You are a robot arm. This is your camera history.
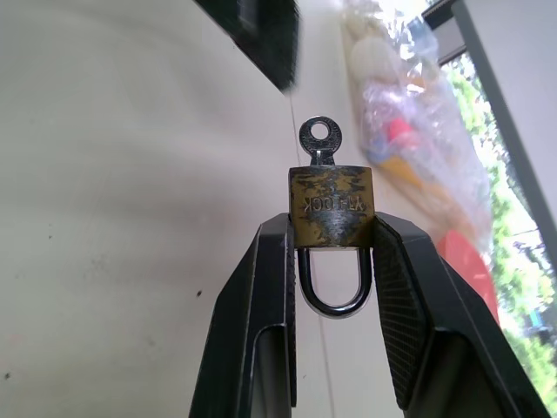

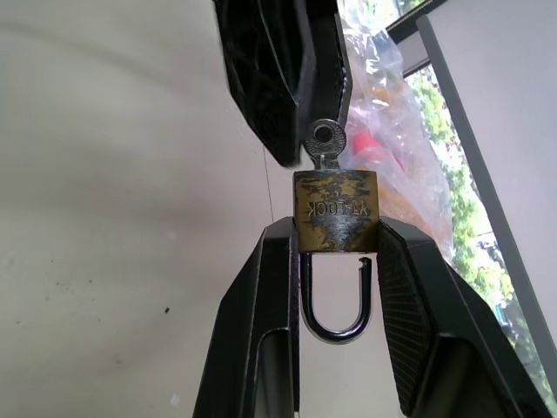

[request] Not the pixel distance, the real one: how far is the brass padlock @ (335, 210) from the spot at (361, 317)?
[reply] about 3.6 centimeters
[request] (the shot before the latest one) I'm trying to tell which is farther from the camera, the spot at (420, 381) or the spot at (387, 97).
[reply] the spot at (387, 97)
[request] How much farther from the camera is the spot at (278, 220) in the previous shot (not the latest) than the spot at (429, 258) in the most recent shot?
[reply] 2.6 centimeters
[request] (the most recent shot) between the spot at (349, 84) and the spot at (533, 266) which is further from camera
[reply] the spot at (533, 266)
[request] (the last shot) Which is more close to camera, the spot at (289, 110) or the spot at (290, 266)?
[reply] the spot at (290, 266)
